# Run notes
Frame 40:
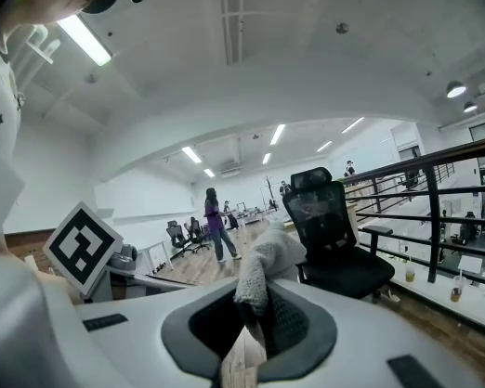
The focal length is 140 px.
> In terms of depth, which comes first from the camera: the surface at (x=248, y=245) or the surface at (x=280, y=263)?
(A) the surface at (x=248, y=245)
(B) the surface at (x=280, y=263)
B
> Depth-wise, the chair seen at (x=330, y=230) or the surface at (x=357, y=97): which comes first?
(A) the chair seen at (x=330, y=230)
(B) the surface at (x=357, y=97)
A
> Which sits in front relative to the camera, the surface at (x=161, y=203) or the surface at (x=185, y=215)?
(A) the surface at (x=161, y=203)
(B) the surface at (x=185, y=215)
A
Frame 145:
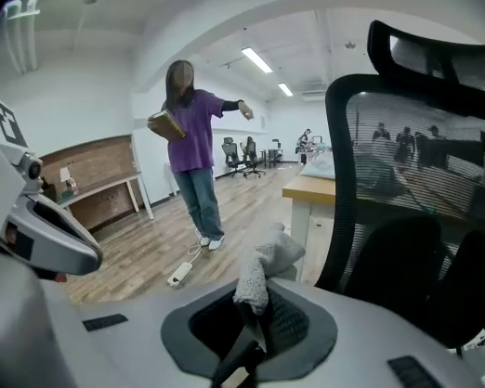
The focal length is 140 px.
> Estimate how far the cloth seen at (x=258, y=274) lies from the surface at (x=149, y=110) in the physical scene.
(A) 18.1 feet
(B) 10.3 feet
B
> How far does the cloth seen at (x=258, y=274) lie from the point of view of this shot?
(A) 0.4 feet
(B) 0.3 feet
B
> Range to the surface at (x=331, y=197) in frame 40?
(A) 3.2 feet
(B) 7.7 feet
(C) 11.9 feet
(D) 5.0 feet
A
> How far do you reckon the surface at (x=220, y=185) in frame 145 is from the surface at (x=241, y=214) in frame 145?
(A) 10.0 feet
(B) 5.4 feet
B
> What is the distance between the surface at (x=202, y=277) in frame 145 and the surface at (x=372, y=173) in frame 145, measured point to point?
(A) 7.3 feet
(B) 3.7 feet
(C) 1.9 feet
B
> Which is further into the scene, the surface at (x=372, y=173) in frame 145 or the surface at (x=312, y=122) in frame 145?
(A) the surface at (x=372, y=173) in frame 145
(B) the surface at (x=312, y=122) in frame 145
B
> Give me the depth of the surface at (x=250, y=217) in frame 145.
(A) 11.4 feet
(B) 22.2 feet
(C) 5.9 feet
C
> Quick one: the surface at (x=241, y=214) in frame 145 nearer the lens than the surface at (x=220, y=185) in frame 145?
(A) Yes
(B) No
A
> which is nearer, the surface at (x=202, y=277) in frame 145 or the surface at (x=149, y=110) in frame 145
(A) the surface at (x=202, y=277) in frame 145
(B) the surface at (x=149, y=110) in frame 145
A
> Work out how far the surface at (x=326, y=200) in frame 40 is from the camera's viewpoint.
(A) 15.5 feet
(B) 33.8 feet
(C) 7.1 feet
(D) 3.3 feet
D
